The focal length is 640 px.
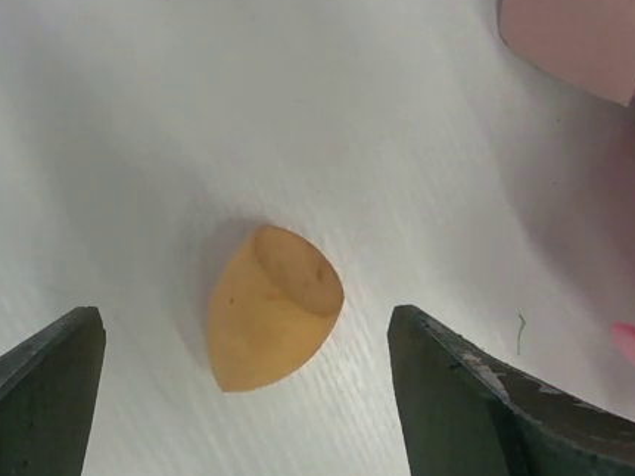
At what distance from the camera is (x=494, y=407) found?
9.0 cm

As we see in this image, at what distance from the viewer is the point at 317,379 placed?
0.767 ft

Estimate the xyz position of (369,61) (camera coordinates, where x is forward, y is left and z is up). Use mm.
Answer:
(229, -18, 63)

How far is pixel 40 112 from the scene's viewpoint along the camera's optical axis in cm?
19.5

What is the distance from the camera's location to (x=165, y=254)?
21.2cm

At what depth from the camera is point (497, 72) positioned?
0.809ft

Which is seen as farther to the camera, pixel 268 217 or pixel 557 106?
pixel 557 106

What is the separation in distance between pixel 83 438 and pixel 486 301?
171 mm

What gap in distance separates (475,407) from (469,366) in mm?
11

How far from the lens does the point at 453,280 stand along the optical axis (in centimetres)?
24.8

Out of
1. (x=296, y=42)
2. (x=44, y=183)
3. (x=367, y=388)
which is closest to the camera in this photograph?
(x=44, y=183)

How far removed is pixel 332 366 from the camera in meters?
0.235

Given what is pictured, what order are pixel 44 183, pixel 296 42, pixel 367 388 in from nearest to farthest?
pixel 44 183 → pixel 296 42 → pixel 367 388

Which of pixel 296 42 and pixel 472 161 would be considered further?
pixel 472 161

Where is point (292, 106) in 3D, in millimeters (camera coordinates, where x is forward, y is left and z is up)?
(222, 9, 46)

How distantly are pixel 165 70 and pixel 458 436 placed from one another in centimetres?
15.3

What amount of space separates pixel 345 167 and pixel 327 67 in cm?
3.6

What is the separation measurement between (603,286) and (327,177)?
0.127 m

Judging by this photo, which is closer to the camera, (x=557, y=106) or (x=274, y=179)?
(x=274, y=179)

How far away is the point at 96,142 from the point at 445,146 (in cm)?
12.6

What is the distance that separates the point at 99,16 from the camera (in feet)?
0.652

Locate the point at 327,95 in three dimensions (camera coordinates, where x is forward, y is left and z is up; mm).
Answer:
(226, -3, 50)

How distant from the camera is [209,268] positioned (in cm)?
21.7
